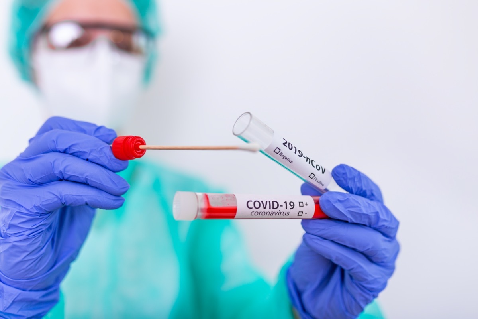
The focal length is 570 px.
<question>How long is the test tube near 244,206 physically?
A) 195 mm
B) 28 mm
C) 102 mm
D) 53 mm</question>
<answer>C)</answer>
<question>Which is farther from the spot the photo was taken from, the test tube near 244,206 or the face mask near 89,82?
A) the face mask
B) the test tube</question>
<answer>A)</answer>
<question>I'm about to grab the red cap near 128,147. How wide is it?
A) 56 mm
B) 31 mm
C) 17 mm</question>
<answer>C)</answer>
<question>Tell me how long the red cap near 128,147 is, end to end.
A) 11 mm
B) 24 mm</question>
<answer>B)</answer>
